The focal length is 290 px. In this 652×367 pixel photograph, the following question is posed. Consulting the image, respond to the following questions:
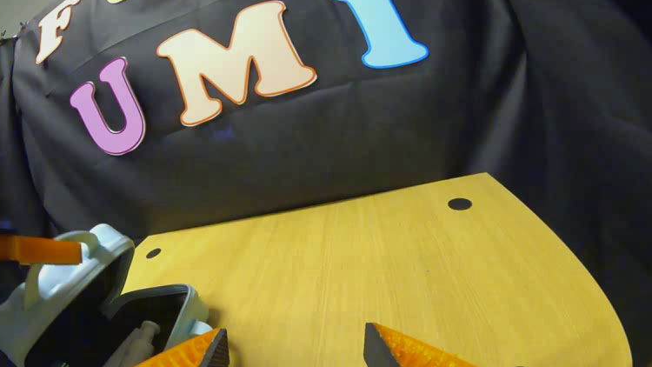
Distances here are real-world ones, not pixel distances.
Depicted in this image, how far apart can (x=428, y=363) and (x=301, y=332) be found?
328 mm

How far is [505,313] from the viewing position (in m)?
0.298

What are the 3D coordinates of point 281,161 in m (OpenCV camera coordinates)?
(-0.115, -0.066, 0.713)

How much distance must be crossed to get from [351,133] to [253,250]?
0.403m

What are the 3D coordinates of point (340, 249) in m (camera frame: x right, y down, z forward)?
(0.031, 0.151, 0.554)

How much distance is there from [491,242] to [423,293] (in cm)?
19.1

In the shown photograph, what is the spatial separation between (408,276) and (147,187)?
76.0 cm

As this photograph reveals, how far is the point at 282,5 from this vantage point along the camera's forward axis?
57.1 centimetres

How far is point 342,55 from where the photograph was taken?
0.618 m

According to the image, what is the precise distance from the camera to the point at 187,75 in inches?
23.82

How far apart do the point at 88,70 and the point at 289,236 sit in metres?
0.858

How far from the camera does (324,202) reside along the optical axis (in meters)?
0.761

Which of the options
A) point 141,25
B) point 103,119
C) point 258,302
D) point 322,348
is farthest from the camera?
point 103,119

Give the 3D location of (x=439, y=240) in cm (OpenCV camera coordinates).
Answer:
(22.7, 12.0, 50.6)

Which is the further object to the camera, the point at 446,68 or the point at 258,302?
the point at 446,68

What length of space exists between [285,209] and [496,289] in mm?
581

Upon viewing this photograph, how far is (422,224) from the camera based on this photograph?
571 mm

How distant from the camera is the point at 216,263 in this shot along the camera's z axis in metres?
0.584

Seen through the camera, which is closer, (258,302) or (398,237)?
(258,302)

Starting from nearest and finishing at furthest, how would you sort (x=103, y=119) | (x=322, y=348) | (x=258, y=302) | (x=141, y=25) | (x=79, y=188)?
(x=322, y=348) → (x=258, y=302) → (x=141, y=25) → (x=103, y=119) → (x=79, y=188)

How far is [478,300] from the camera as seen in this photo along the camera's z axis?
13.39 inches

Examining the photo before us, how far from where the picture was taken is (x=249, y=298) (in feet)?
1.493
